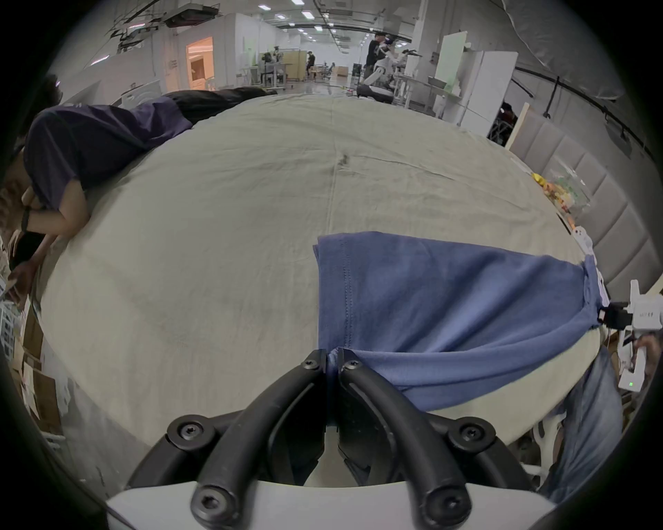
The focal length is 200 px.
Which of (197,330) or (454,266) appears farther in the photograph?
(454,266)

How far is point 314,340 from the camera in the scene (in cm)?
12.3

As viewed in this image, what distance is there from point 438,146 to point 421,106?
5195 millimetres

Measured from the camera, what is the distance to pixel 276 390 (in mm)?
66

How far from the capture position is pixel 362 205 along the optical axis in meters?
0.20

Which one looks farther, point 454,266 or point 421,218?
point 421,218

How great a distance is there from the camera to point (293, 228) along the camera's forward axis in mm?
176

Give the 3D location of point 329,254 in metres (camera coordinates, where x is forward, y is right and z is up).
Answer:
(0.146, -0.001, 0.009)

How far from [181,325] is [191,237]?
0.289ft

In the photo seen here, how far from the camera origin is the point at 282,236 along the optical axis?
6.67 inches

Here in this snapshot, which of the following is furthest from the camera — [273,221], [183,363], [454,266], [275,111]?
[275,111]

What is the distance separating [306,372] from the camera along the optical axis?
0.08 meters

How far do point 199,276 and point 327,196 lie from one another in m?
0.15

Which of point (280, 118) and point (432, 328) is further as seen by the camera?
point (280, 118)

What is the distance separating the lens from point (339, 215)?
0.19 m

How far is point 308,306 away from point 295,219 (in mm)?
88

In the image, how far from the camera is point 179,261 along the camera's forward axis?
0.471 ft

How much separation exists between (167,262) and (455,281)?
0.833 feet

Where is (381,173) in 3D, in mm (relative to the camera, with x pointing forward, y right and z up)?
(254, 70, 132)

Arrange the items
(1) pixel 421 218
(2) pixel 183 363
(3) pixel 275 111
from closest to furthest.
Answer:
(2) pixel 183 363 < (1) pixel 421 218 < (3) pixel 275 111

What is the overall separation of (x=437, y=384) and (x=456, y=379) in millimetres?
15

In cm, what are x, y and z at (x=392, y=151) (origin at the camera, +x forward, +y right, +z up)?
(30.9, 11.0, 20.8)

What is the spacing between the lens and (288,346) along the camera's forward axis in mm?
119
